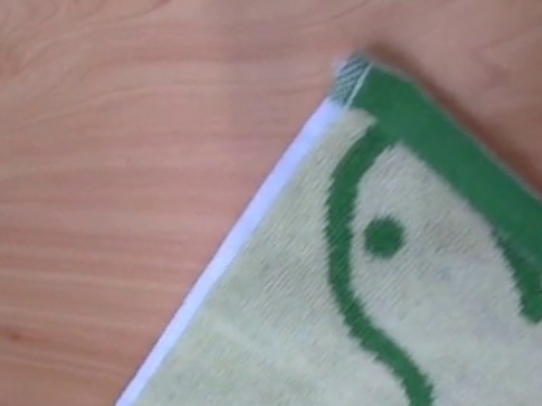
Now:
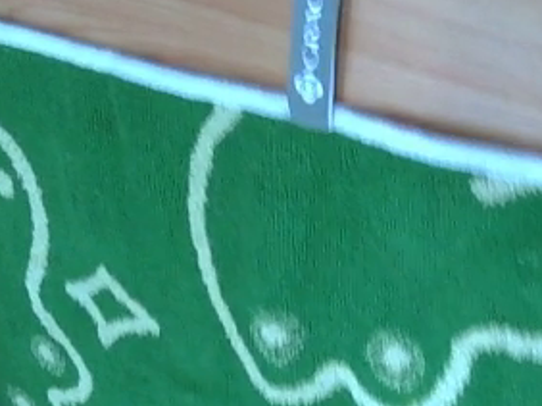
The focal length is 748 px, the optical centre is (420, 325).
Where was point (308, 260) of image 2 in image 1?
out of view
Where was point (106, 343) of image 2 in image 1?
out of view
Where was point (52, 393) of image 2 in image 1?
out of view
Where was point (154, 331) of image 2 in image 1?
out of view
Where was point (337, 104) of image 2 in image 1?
out of view
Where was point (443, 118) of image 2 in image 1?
out of view
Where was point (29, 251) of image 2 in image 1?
out of view
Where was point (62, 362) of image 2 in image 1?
out of view
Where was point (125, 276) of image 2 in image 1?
out of view
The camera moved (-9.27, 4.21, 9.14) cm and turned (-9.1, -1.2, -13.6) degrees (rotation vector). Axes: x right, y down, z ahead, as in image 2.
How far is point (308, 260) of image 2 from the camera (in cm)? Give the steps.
Match in image 1: out of view, so can't triangulate
Estimated depth ~ 22.8 cm
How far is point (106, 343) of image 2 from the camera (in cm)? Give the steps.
Match in image 1: out of view, so can't triangulate
Estimated depth ~ 29.6 cm
